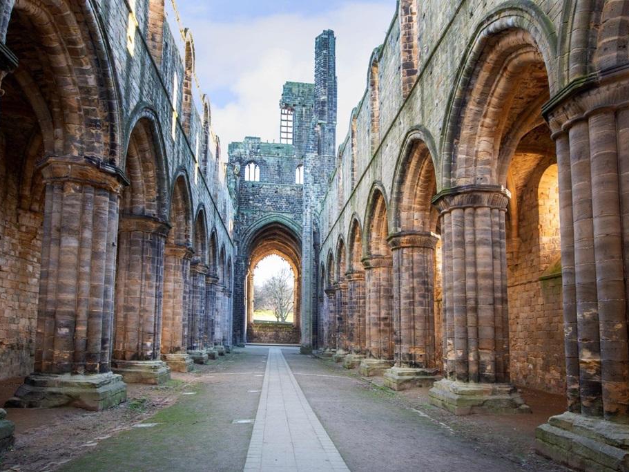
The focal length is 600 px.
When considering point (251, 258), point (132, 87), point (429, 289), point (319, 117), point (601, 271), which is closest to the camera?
point (601, 271)

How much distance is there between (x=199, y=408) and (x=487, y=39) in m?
7.81

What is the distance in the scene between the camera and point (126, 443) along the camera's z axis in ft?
23.9

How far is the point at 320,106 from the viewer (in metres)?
40.6

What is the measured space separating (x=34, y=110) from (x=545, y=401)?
11025mm

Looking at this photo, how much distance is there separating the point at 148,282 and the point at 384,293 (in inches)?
278

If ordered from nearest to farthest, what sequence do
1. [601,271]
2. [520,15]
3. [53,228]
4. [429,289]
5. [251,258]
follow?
1. [601,271]
2. [520,15]
3. [53,228]
4. [429,289]
5. [251,258]

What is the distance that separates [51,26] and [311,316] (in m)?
28.9

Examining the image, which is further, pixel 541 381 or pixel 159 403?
pixel 541 381

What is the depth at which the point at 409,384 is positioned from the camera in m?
13.5

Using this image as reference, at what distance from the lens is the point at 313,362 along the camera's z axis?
25.8 metres

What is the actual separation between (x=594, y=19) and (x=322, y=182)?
31961 mm

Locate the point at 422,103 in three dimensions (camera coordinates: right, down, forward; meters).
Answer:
(2.34, -2.88, 13.00)

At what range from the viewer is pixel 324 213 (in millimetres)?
34372

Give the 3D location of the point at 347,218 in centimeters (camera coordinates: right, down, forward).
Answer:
(134, -72, 2417)

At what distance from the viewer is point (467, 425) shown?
8.73 metres

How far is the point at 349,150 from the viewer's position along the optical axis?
2421 centimetres

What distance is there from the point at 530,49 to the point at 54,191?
7778 mm

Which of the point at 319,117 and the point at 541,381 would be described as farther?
the point at 319,117

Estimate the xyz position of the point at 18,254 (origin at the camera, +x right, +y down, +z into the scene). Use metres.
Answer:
(-7.36, 0.46, 14.97)

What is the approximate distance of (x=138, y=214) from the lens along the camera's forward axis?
47.3 ft

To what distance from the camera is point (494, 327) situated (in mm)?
10148

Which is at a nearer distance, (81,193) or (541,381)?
(81,193)
